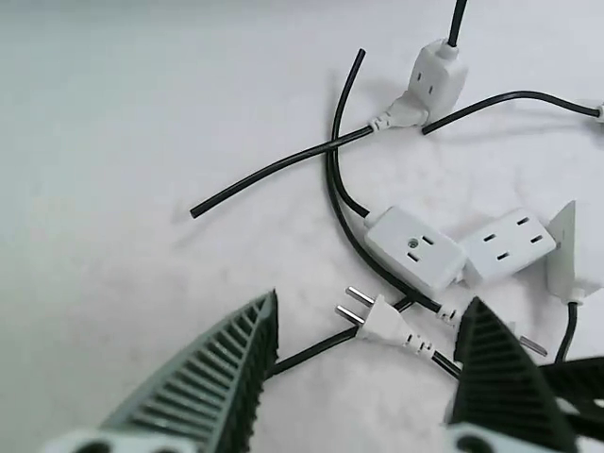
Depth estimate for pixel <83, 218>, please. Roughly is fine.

about 22 centimetres

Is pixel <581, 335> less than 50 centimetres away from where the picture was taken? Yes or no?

yes

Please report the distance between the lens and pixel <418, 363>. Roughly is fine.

about 20 centimetres

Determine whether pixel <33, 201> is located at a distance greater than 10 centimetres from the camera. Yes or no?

yes

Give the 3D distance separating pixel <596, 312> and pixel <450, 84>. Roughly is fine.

about 14 centimetres

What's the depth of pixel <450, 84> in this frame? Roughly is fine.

about 23 centimetres

